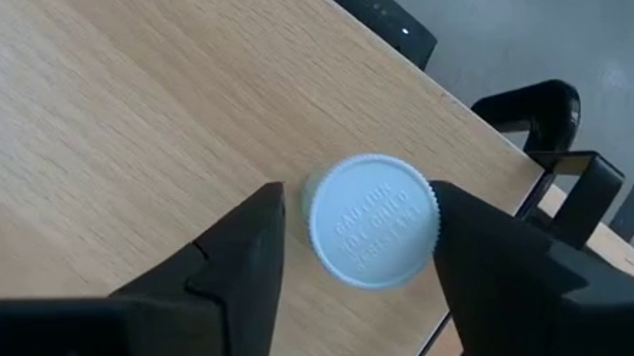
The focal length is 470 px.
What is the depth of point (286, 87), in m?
0.152
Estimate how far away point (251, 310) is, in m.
0.073
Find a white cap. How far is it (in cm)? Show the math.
Pixel: (371, 222)
Endpoints: (352, 157), (394, 285)
Apparent size = √((394 − 352)² + (285 − 157)²) = 135 px
Physical size ≈ 2.5 cm
Depth = focal length × physical size / apparent size = 470 × 2.5 / 135 = 8.7 cm
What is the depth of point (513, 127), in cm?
28.7
